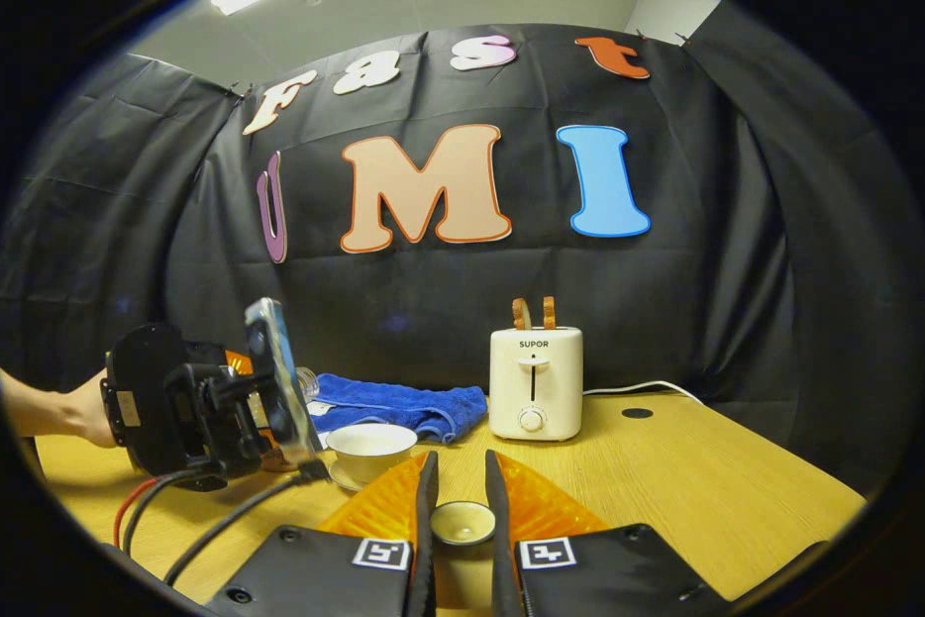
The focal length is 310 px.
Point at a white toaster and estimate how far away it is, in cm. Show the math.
Pixel: (537, 355)
Edge pixels: (489, 383), (581, 383)
Size in pixels = 581 - 489 = 92 px
Real size ≈ 12.3 cm
Depth = focal length × real size / size in pixels = 310 × 12.3 / 92 = 41.4 cm
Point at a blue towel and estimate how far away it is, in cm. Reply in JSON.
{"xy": [440, 414], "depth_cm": 43.5}
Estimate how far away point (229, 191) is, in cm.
77.5
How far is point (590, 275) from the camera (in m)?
0.574
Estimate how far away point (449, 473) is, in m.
0.315
